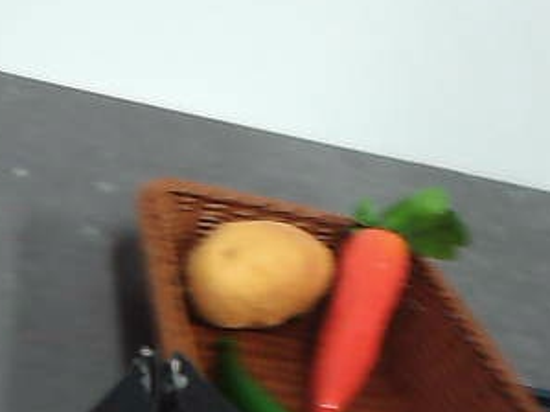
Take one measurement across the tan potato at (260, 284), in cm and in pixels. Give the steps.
Actual size ~ 6.1 cm
Edges: (260, 221), (260, 328)
Apparent size = 328 - 221 = 107 px
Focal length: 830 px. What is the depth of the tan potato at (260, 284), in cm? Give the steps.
Distance from the camera = focal length * actual size / apparent size = 830 * 6.1 / 107 = 47.3 cm
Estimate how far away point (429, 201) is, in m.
0.513
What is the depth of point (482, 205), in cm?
83.1
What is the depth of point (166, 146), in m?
0.731
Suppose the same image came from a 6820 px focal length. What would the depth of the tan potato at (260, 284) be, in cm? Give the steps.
Distance from the camera = focal length * actual size / apparent size = 6820 * 6.1 / 107 = 388.8 cm
